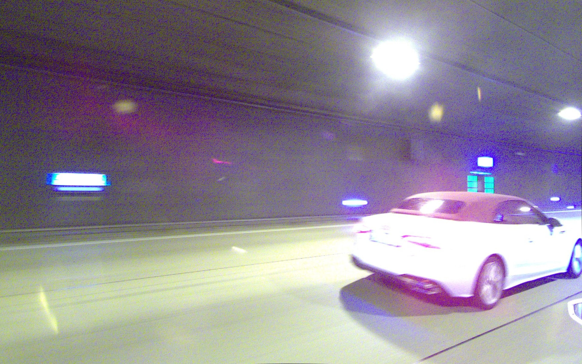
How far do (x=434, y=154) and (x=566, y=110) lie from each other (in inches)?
222

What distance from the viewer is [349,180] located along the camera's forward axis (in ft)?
43.9

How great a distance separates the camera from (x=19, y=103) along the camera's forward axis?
7.80 metres

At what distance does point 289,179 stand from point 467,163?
12.3 m

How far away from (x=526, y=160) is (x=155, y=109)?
2448 centimetres

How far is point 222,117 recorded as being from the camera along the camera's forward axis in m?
10.5

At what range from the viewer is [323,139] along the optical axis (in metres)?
12.8

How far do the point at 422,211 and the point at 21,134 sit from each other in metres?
9.72

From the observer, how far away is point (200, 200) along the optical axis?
10095 mm

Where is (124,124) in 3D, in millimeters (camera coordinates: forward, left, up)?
(8987, 5070, 1733)

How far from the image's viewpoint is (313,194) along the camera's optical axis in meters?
12.4

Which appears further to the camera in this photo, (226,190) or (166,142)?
(226,190)

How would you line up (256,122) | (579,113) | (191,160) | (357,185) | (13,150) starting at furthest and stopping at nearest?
1. (579,113)
2. (357,185)
3. (256,122)
4. (191,160)
5. (13,150)

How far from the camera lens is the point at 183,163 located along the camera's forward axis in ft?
32.2

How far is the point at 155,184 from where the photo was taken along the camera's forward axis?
30.8 feet

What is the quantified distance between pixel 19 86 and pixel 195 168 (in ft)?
15.9

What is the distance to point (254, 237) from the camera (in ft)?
25.7

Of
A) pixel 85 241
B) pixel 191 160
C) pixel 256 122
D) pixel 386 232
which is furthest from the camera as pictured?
pixel 256 122

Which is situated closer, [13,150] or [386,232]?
[386,232]

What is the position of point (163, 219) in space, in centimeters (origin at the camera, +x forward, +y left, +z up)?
(947, 412, -108)

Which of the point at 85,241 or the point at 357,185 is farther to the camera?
the point at 357,185

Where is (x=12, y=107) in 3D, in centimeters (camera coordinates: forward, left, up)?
(772, 727, 190)

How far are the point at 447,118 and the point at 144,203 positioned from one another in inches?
574
